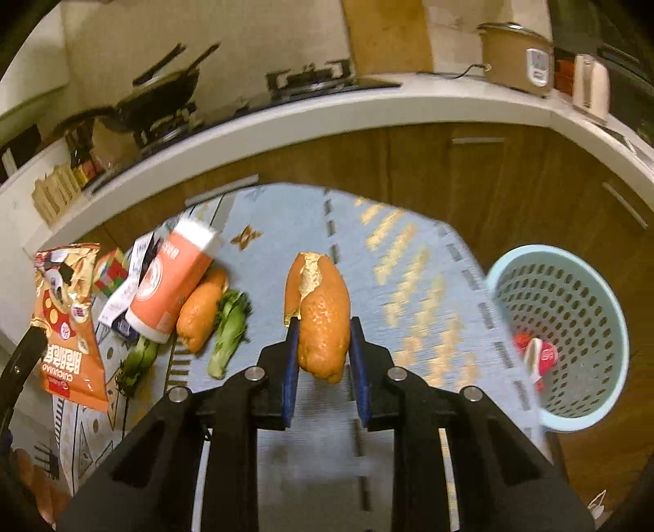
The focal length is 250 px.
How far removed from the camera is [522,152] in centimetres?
41.4

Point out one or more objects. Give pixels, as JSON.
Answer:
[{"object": "tipped paper cup", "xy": [546, 356]}, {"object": "pale blue basket", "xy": [572, 422]}]

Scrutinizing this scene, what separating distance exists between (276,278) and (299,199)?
12.9cm

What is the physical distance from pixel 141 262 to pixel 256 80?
78.9 cm

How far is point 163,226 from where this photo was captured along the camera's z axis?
0.380 meters

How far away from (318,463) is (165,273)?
19.4cm

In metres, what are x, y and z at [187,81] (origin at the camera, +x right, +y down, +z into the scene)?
(-0.345, -0.459, 0.427)

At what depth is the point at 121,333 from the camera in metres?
0.199

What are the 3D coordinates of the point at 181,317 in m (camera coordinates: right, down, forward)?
(-0.126, 0.045, 0.190)

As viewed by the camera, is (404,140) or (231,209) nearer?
(231,209)

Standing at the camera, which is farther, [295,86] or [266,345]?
[295,86]

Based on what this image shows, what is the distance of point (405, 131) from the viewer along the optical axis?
374 millimetres

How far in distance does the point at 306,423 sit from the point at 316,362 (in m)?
0.090

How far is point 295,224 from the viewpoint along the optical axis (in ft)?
0.946

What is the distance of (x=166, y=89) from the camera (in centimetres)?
38.9

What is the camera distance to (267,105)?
0.379 metres

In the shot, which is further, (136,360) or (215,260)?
(215,260)

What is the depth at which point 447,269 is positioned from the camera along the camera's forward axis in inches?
8.54
